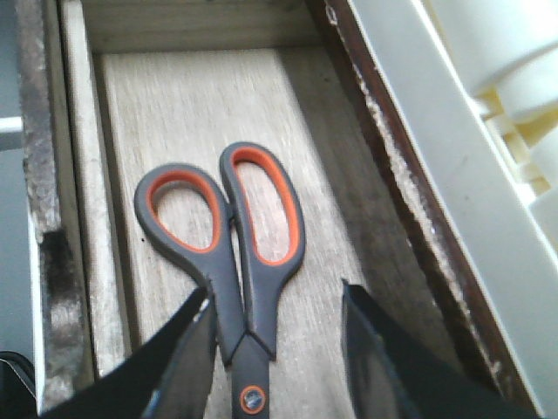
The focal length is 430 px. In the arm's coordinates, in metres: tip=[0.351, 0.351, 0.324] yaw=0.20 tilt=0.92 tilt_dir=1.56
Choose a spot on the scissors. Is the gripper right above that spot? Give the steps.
Scissors: pixel (231, 262)
Where the gripper would land: (242, 361)
Offset right in the image ≈ -0.006 m
Offset up in the image ≈ 0.042 m
Image right, in the arm's axes = (cos(yaw), sin(yaw)) = (cos(0.20), sin(0.20)) = (0.980, 0.199)
Image up, in the arm's axes = (-sin(yaw), cos(yaw)) = (-0.199, 0.980)
Move = offset right × image right + offset up × image up = -0.006 × (0.980, 0.199) + 0.042 × (-0.199, 0.980) = (-0.014, 0.040) m
Target = tip + move = (0.351, 0.351) + (-0.014, 0.040) = (0.337, 0.391) m
Distance to move = √((-0.014)² + 0.040²) = 0.042 m
Lined up (within 0.02 m)? 0.042 ≥ 0.02, so no
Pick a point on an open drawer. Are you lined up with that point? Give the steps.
Open drawer: pixel (331, 202)
Where the gripper would land: (242, 361)
Offset right in the image ≈ 0.050 m
Offset up in the image ≈ 0.084 m
Image right, in the arm's axes = (cos(yaw), sin(yaw)) = (cos(0.20), sin(0.20)) = (0.980, 0.199)
Image up, in the arm's axes = (-sin(yaw), cos(yaw)) = (-0.199, 0.980)
Move = offset right × image right + offset up × image up = 0.050 × (0.980, 0.199) + 0.084 × (-0.199, 0.980) = (0.032, 0.092) m
Target = tip + move = (0.351, 0.351) + (0.032, 0.092) = (0.383, 0.443) m
Distance to move = √(0.032² + 0.092²) = 0.097 m
Lined up (within 0.02 m)? 0.097 ≥ 0.02, so no
